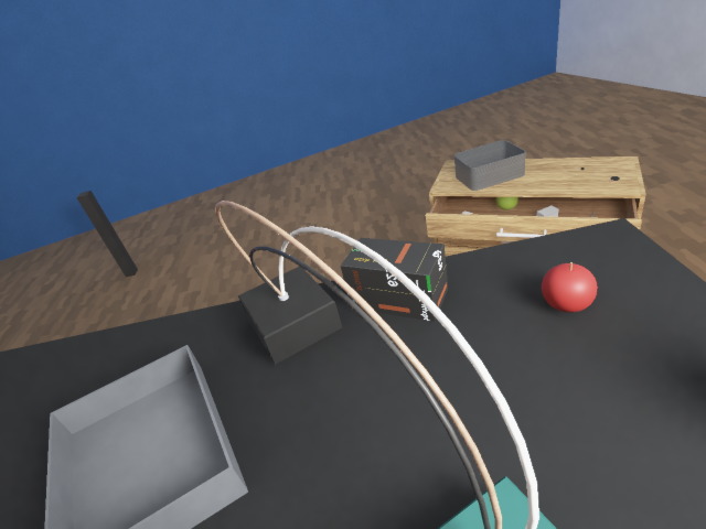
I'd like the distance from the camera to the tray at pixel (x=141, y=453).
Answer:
About 49.4cm.
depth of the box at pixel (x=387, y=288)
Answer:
Close to 57.4cm.
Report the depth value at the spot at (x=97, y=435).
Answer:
The depth is 52.7cm.
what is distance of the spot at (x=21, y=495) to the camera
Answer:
I'd say 48.4cm.
